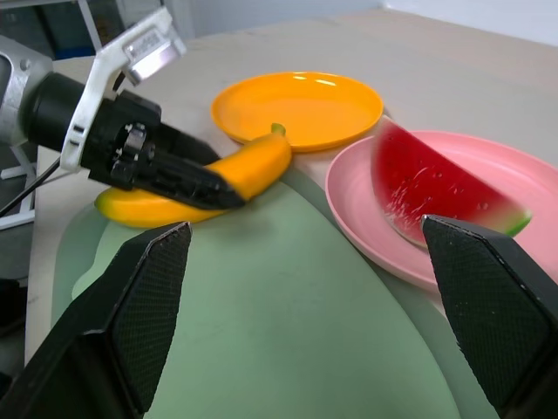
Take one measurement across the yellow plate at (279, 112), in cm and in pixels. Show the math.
True span ~ 19.0 cm
Edge pixels: (212, 112), (381, 112)
Span in pixels = 381 - 212 = 169 px
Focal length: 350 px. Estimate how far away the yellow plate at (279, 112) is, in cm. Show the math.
Distance = focal length * true span / span in pixels = 350 * 19.0 / 169 = 39.3 cm
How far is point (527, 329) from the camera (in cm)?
6.2
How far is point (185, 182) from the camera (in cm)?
22.1
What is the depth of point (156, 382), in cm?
7.5
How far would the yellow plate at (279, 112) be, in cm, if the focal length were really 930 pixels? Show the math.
Distance = focal length * true span / span in pixels = 930 * 19.0 / 169 = 104.6 cm
